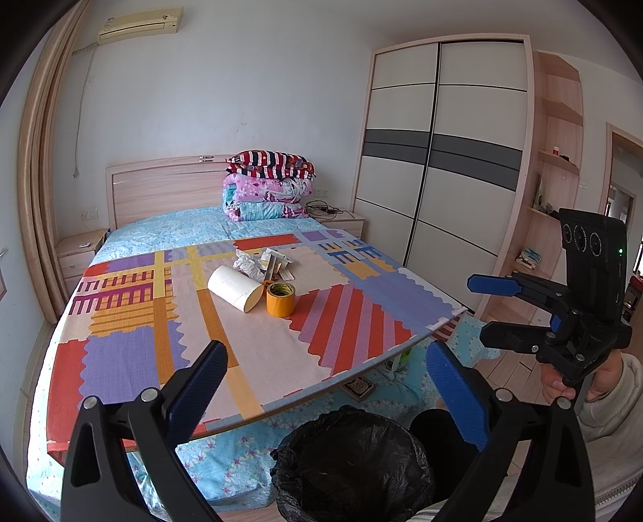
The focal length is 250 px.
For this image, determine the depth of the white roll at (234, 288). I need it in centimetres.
39.1 centimetres.
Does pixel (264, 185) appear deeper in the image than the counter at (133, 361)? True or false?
True.
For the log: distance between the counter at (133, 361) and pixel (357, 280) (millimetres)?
455 millimetres.
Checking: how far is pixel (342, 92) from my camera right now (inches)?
76.8 inches.
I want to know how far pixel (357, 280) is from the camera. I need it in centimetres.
53.7 centimetres.
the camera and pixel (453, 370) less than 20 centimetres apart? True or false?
True.
